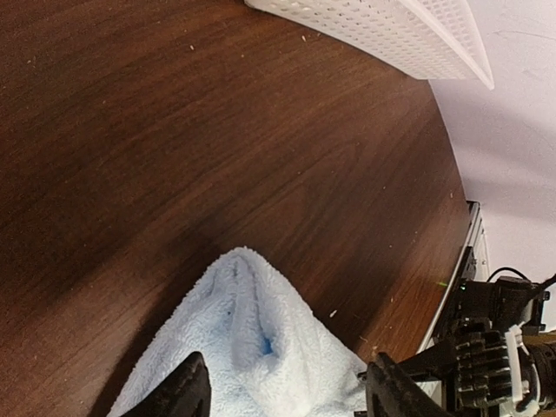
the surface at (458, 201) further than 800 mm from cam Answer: No.
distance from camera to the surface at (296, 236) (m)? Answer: 0.207 m.
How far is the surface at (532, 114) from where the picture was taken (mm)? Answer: 341 mm.
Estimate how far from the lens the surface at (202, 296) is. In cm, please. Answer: 14.9 cm.
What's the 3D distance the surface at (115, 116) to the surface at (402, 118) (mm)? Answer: 301 mm.
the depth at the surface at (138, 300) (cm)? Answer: 13.8 cm.
